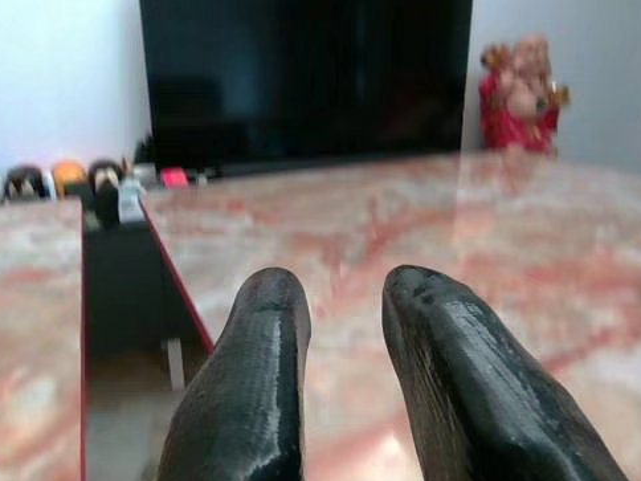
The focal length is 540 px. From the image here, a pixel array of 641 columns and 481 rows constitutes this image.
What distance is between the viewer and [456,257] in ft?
2.042

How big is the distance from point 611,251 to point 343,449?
1.571 feet

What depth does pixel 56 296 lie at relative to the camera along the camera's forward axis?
538 mm

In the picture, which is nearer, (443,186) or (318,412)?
(318,412)

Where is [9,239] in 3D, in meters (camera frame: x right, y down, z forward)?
(-0.444, -0.001, 0.725)

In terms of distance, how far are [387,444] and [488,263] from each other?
1.093ft

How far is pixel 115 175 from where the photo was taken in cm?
158.8

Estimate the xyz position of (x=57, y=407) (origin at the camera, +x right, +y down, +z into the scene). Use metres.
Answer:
(-0.189, 0.120, 0.364)

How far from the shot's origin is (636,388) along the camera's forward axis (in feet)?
1.264

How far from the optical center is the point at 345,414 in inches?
14.06

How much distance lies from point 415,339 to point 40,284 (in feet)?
1.931

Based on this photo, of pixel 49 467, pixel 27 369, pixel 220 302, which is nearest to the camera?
pixel 49 467

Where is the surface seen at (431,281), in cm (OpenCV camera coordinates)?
(1.8, 0.7, 8.7)

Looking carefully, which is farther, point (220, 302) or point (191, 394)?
point (220, 302)

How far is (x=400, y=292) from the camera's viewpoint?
8.9cm

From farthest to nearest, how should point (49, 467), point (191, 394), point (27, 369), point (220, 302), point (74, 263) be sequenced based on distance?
point (74, 263) → point (220, 302) → point (27, 369) → point (49, 467) → point (191, 394)

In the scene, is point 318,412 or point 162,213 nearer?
point 318,412

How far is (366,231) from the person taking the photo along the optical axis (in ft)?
2.370

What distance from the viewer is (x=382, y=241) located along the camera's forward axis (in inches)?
26.75

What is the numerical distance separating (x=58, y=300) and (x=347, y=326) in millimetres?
303

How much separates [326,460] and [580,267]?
413 millimetres

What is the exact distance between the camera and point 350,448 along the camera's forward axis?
32.4 cm

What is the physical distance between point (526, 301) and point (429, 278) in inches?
18.33
